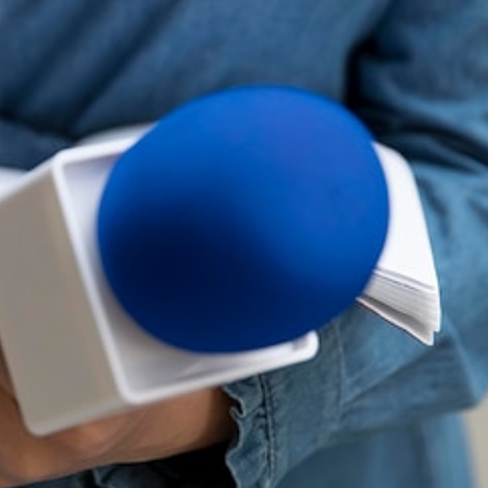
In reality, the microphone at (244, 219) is 7.9 cm wide.
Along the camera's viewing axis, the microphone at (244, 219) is 66.6 cm out.
